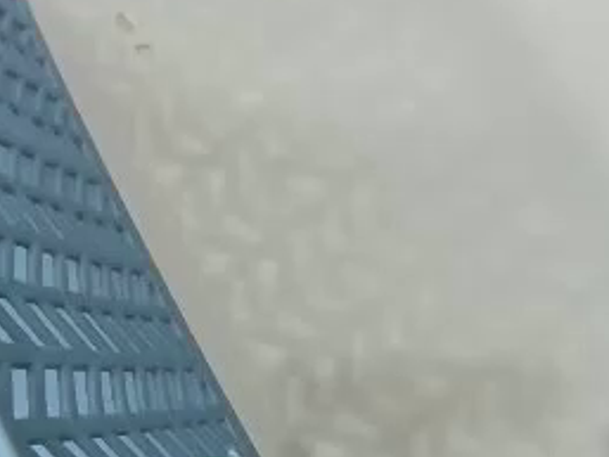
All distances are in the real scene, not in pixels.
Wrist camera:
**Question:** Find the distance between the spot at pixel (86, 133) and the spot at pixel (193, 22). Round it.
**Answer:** Somewhere around 5 centimetres.

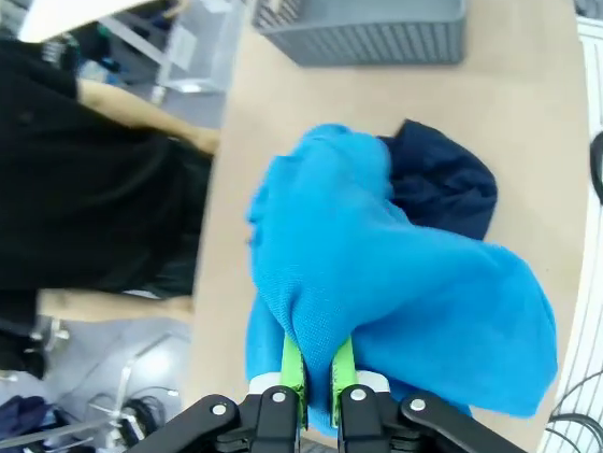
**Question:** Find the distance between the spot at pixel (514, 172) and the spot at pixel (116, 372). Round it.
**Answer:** Somewhere around 219 centimetres.

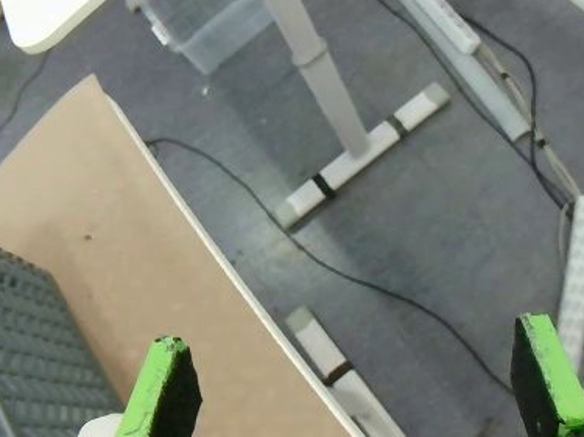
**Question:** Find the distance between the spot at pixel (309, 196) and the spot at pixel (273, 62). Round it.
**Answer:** Somewhere around 44 centimetres.

